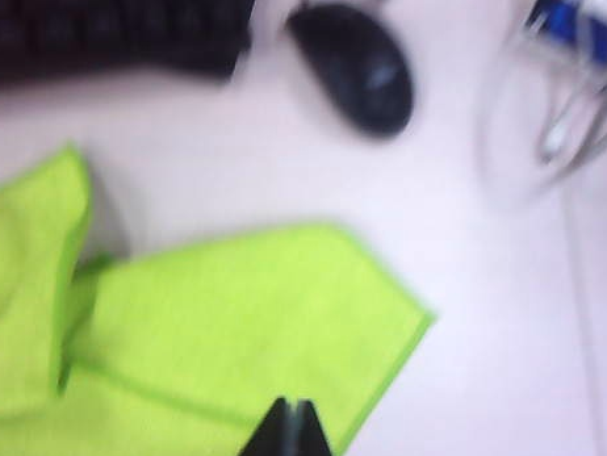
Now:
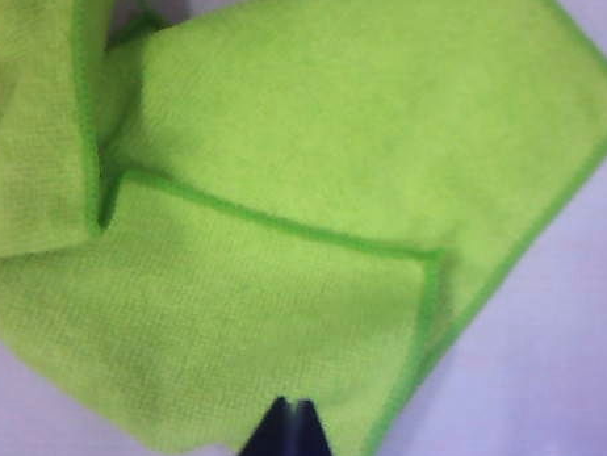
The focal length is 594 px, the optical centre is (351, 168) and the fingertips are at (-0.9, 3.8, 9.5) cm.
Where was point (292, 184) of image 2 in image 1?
[193, 372]
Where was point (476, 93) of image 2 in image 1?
[322, 311]
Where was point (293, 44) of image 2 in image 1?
[201, 277]
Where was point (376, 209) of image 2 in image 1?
[254, 392]
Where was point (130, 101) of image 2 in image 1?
[84, 315]
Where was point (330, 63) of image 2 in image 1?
[225, 291]
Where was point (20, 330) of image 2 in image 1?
out of view
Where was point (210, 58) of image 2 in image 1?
[144, 286]
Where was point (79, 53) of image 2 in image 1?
[57, 282]
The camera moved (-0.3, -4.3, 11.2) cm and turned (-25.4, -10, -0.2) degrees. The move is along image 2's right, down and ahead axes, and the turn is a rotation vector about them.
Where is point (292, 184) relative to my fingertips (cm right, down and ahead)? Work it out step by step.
Same point in image 1: (193, 372)
Lens distortion: small
Without the rotation = (193, 372) rotated by (25.4, 10, 0.2) degrees = (306, 98)
Shift in y = 98 − 184 = -86 px
Pixels from centre = 98 − 168 = -70 px
Depth = (focal length × move down − pixels from centre × move ahead) / shift = (594 × (-4.3) − (-70) × 11.2) / (-86) = (-2554.2 − (-784)) / (-86) = -1770.2 / (-86) = 20.6 cm
Right of the camera = (x − centre x) × depth / focal length = (292 − 351) × 20.6 / 594 = -2.0 cm
Down from the camera = (y − centre y) × depth / focal length = (184 − 168) × 20.6 / 594 = 0.6 cm
Offset = (right, down, depth) − fingertips = (-2.0, 0.6, 20.6) − (-0.9, 3.8, 9.5) = (-1.1, -3.2, 11.1) cm
If I closed now, would that point be between the fingertips? no
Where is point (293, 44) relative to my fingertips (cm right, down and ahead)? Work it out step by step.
Same point in image 1: (201, 277)
Lens distortion: small
Without the rotation = (201, 277) rotated by (25.4, 10, 0.2) degrees = (308, 8)
Shift in y = 8 − 44 = -36 px
Pixels from centre = 8 − 168 = -160 px
Depth = (focal length × move down − pixels from centre × move ahead) / shift = (594 × (-4.3) − (-160) × 11.2) / (-36) = (-2554.2 − (-1792)) / (-36) = -762.2 / (-36) = 21.2 cm
Right of the camera = (x − centre x) × depth / focal length = (293 − 351) × 21.2 / 594 = -2.1 cm
Down from the camera = (y − centre y) × depth / focal length = (44 − 168) × 21.2 / 594 = -4.4 cm
Offset = (right, down, depth) − fingertips = (-2.1, -4.4, 21.2) − (-0.9, 3.8, 9.5) = (-1.2, -8.2, 11.7) cm
If I closed now, would that point be between the fingertips? no
